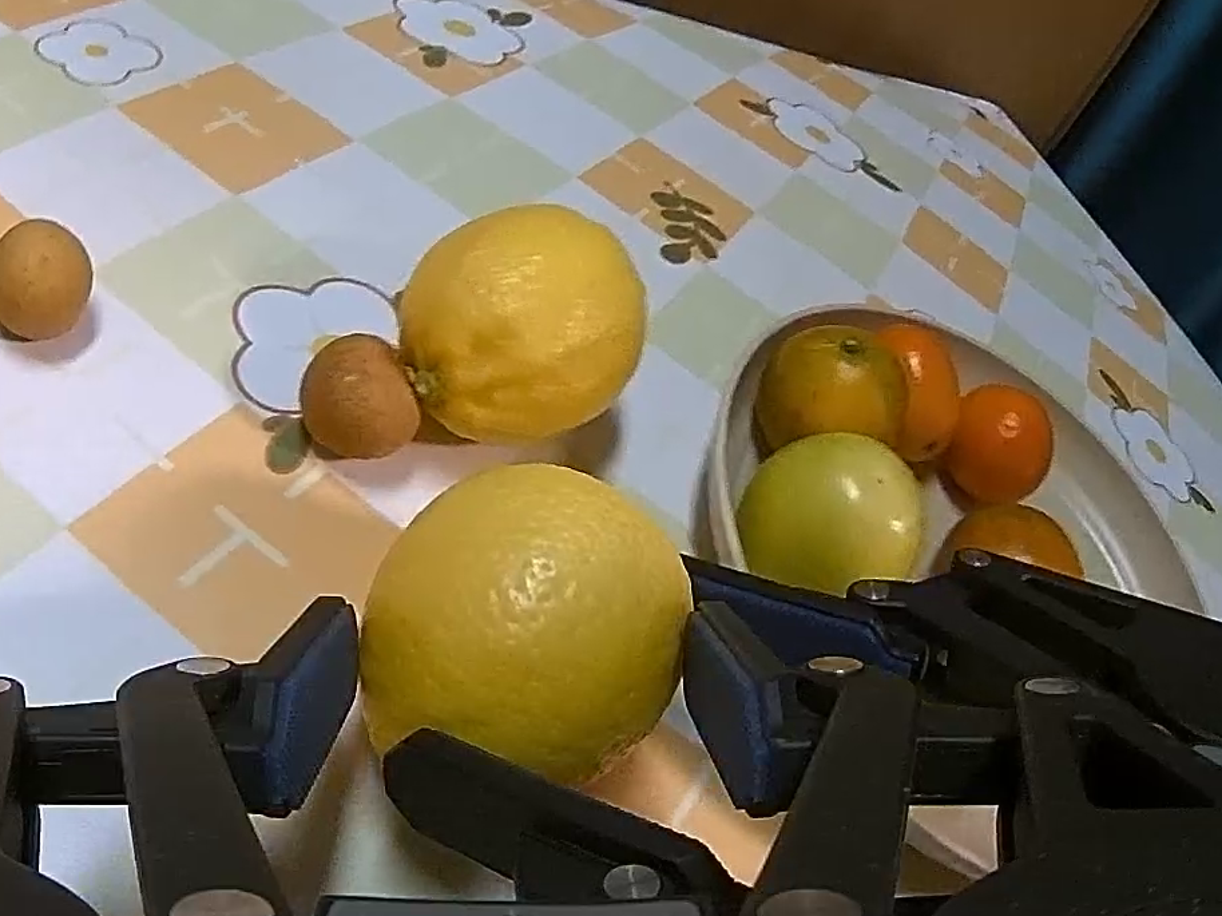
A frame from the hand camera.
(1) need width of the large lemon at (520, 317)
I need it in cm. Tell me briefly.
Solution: 5.9 centimetres or so.
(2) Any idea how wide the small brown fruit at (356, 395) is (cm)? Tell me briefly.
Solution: About 2.5 centimetres across.
